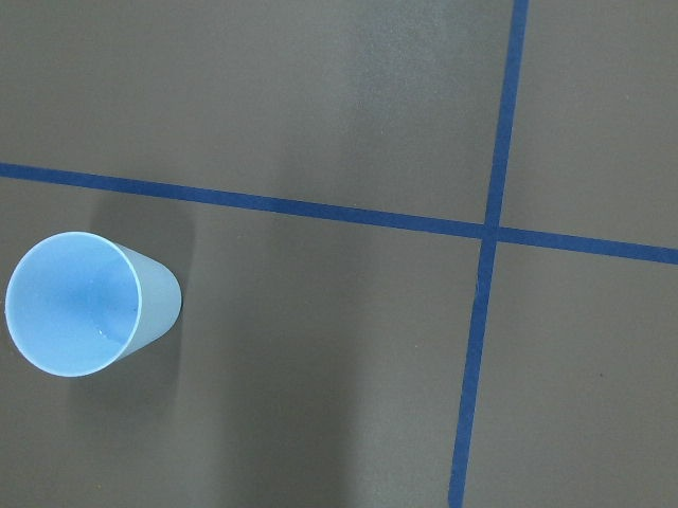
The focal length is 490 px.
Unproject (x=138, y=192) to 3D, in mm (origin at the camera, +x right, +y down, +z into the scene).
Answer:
(-143, -43, 347)

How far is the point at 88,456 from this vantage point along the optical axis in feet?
1.124

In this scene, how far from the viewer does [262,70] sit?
34.5 cm

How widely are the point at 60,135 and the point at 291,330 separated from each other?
0.718 ft

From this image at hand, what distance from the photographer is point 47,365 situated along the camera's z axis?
0.266 m

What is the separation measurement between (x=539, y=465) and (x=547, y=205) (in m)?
0.173

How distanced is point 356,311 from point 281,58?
185 millimetres

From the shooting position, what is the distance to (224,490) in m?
0.336

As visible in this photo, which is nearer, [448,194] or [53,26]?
[448,194]

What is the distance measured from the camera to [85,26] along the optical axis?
1.165ft

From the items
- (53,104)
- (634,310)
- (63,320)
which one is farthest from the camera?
(53,104)

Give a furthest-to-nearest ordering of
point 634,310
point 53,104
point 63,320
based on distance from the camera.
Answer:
point 53,104
point 634,310
point 63,320

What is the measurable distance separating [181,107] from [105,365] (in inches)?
7.31

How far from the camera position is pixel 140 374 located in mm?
343

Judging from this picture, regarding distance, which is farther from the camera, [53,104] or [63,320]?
[53,104]

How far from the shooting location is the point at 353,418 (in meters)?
0.332

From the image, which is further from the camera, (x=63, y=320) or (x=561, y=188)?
(x=561, y=188)

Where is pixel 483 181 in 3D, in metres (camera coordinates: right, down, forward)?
(0.098, -0.048, 0.332)

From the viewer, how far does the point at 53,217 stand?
0.351 meters

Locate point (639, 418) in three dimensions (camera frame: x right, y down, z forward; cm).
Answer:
(19.8, 11.0, 32.1)

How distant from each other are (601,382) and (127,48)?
0.403 m

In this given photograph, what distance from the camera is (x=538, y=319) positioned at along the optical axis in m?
0.327

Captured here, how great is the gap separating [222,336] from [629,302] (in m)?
0.275
